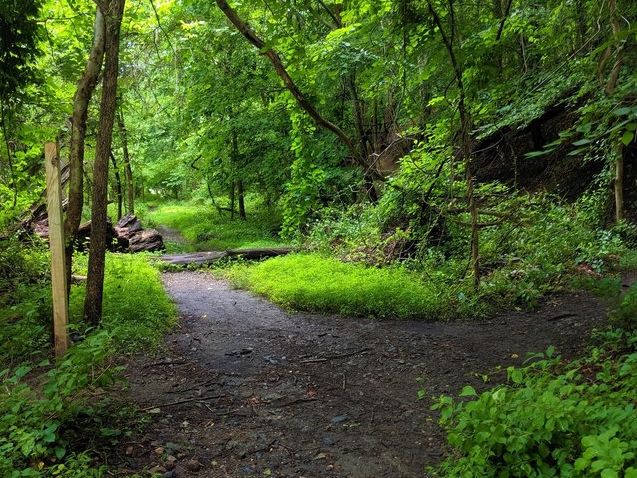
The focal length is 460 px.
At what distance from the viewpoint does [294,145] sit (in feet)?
46.1

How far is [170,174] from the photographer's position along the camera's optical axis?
2539 cm

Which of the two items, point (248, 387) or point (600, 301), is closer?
point (248, 387)

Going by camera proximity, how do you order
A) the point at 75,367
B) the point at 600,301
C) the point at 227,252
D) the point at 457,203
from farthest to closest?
1. the point at 227,252
2. the point at 457,203
3. the point at 600,301
4. the point at 75,367

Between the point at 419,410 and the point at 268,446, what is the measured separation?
4.80ft

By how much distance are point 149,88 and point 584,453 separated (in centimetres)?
1051

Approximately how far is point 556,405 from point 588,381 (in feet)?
6.14

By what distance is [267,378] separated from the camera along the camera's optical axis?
5034 millimetres

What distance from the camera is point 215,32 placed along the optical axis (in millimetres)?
8577

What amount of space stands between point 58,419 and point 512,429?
3.07 m

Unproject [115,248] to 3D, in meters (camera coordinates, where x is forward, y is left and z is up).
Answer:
(13.48, 6.09, -0.28)

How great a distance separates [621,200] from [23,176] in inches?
427

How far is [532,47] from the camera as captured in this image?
10.0 metres

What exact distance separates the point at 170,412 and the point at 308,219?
1090 cm

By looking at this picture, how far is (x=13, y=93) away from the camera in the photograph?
6138 millimetres

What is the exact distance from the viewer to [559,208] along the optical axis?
10212 mm

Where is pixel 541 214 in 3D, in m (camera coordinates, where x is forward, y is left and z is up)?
(8.82, -4.07, 0.45)

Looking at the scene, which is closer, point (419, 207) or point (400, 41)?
point (400, 41)

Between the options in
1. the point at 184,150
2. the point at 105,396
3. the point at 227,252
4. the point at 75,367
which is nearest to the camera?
the point at 75,367

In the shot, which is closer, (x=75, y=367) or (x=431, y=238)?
(x=75, y=367)

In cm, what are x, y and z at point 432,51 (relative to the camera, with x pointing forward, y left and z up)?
(687, -164, 272)

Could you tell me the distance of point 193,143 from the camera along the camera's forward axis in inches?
775

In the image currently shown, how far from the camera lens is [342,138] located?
7441 millimetres
